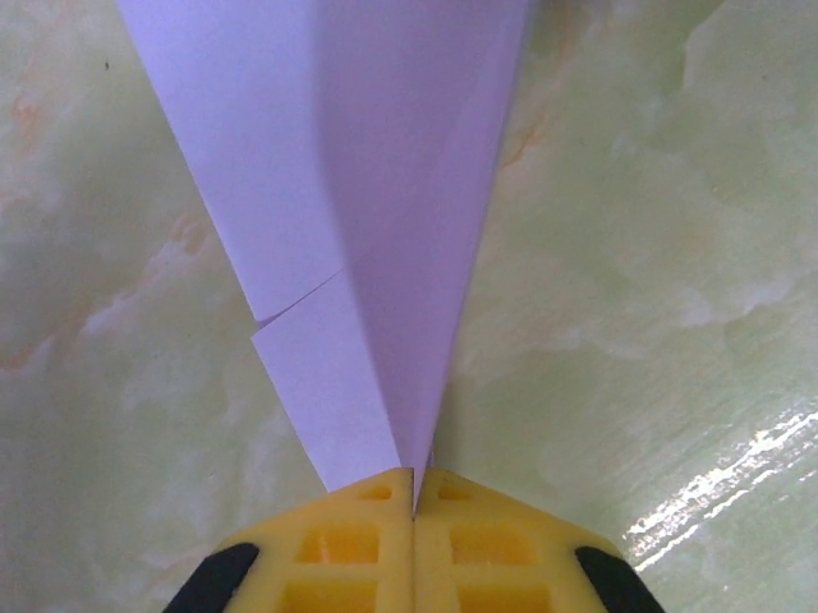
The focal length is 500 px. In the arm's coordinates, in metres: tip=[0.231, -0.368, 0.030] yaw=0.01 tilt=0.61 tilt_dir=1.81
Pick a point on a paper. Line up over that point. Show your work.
Paper: at (336, 127)
Spot straight below the gripper: (425, 448)
Gap right in the picture ~ -0.020 m
Gap up in the picture ~ 0.073 m
Picture right, in the arm's axes = (cos(yaw), sin(yaw)) = (cos(0.01), sin(0.01)) = (1.000, 0.010)
Picture up, in the arm's axes = (-sin(yaw), cos(yaw)) = (-0.010, 1.000)
Move = gap right * picture right + gap up * picture up = -0.020 * (1.000, 0.010) + 0.073 * (-0.010, 1.000) = (-0.021, 0.073) m
Goal = tip + move = (0.231, -0.368) + (-0.021, 0.073) = (0.210, -0.295) m
Length of the move = sqrt((-0.021)**2 + 0.073**2) = 0.076 m
Already lined up (within 0.02 m)? 0.076 >= 0.02, so no
